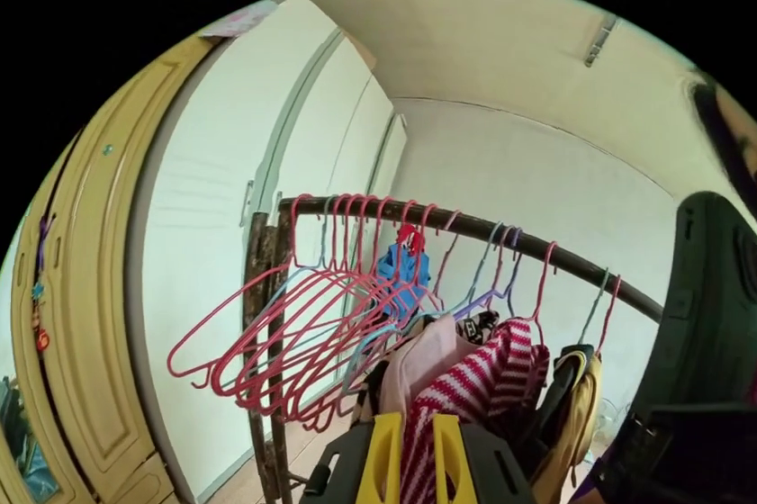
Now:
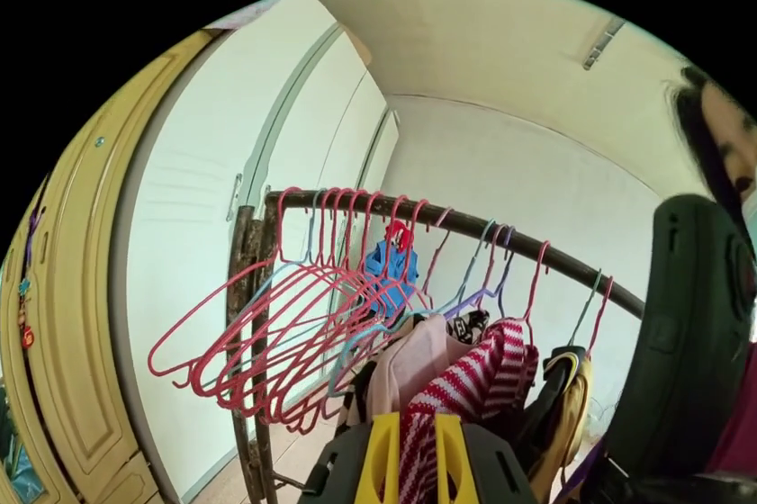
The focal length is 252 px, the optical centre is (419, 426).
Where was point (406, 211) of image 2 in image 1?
[415, 215]
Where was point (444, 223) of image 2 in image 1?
[452, 226]
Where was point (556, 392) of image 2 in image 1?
[564, 390]
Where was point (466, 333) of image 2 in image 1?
[477, 334]
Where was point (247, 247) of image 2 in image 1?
[261, 253]
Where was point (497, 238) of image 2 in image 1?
[505, 239]
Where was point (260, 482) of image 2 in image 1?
[276, 482]
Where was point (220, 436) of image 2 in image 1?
[237, 437]
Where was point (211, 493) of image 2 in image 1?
[227, 493]
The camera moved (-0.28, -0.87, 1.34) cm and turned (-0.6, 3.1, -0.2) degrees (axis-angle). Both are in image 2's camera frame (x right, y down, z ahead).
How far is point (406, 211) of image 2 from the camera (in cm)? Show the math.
In image 1: (415, 215)
Lens distortion: too large to triangulate
Depth: about 41.2 cm
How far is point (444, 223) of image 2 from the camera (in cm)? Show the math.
In image 1: (452, 226)
Lens distortion: too large to triangulate
Depth: about 42.5 cm
